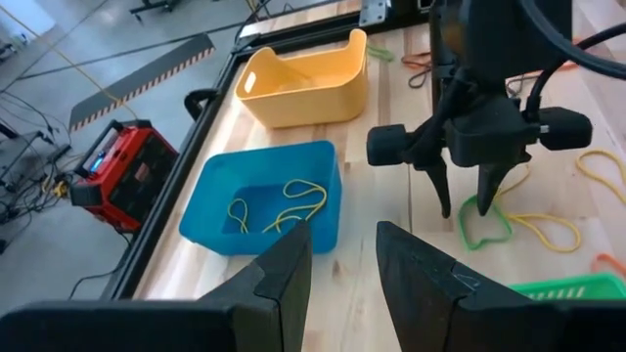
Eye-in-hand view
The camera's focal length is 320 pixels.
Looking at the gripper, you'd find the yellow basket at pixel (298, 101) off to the left in this shot.
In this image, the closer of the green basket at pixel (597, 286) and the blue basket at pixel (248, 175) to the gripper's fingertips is the green basket.
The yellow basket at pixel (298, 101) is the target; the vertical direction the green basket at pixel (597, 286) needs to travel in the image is up.
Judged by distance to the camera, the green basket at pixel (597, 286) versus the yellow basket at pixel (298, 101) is closer.
